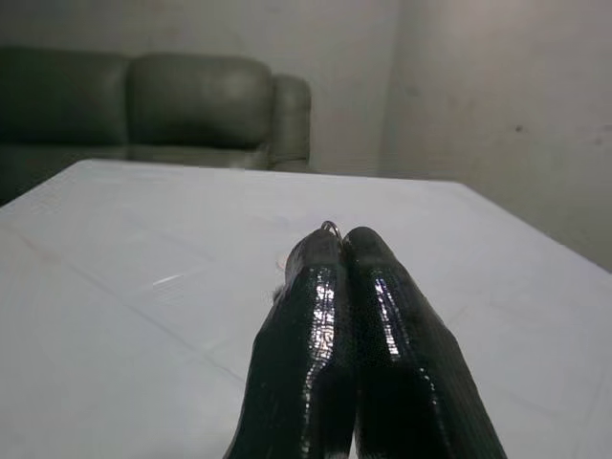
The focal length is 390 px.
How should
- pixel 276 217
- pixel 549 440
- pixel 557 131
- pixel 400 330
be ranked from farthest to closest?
pixel 557 131
pixel 276 217
pixel 549 440
pixel 400 330

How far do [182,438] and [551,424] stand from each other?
22.3 cm

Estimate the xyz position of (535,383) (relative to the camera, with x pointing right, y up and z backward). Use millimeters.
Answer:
(162, -113, -272)

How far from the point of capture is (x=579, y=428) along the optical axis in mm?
238

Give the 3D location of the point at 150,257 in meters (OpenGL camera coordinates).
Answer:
(-0.162, -0.035, -0.404)

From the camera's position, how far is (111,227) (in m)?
0.466

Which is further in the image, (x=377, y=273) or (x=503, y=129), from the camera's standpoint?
(x=503, y=129)

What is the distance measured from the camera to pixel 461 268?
0.439 m

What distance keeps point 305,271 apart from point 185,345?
9.54 inches

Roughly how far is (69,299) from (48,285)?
0.035m

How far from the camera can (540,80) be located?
0.800 m

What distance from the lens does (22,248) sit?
1.317 ft

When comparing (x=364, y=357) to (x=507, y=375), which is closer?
(x=364, y=357)

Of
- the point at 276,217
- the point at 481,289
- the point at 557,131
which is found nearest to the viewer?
the point at 481,289

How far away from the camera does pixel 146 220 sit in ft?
1.621

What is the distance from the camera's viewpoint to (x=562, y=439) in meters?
0.229

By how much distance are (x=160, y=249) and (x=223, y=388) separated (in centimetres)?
21.9

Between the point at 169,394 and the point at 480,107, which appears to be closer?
the point at 169,394

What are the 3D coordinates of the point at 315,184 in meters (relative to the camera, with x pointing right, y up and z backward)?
(0.020, 0.088, -0.846)

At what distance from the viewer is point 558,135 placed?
774mm

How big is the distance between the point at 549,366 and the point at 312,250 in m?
0.297

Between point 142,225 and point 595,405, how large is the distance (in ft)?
1.538

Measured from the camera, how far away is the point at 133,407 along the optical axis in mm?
230
